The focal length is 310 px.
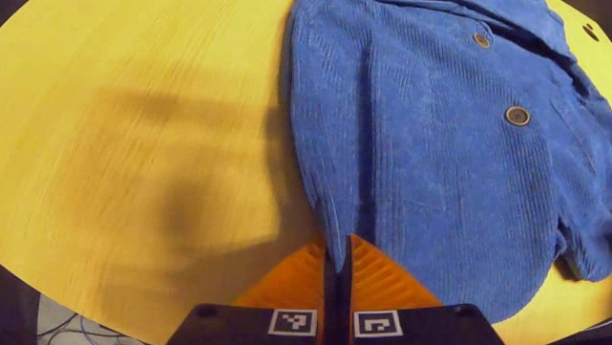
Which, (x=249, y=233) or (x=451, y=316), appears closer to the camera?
(x=451, y=316)

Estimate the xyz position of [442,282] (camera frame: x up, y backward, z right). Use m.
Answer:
(-0.076, -0.156, 0.077)

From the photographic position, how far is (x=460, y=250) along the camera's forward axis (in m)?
0.163

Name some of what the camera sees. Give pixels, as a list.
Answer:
- bare wooden table [108, 98]

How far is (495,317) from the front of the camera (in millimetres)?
146

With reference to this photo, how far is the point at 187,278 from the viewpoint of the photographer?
154 mm

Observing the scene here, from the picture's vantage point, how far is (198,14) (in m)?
0.233

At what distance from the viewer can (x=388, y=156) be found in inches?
7.09

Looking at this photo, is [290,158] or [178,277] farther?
[290,158]

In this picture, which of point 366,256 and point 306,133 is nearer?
point 366,256

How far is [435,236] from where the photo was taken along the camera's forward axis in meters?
0.166

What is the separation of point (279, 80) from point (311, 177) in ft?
0.300

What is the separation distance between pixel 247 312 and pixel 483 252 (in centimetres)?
14.7

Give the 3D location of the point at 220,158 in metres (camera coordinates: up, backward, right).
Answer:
(0.009, -0.184, -0.053)

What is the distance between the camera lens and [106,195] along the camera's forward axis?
0.165 meters

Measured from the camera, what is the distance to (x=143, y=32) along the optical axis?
21.9 centimetres

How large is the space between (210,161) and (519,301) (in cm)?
22.5

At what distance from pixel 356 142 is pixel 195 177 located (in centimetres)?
10.3
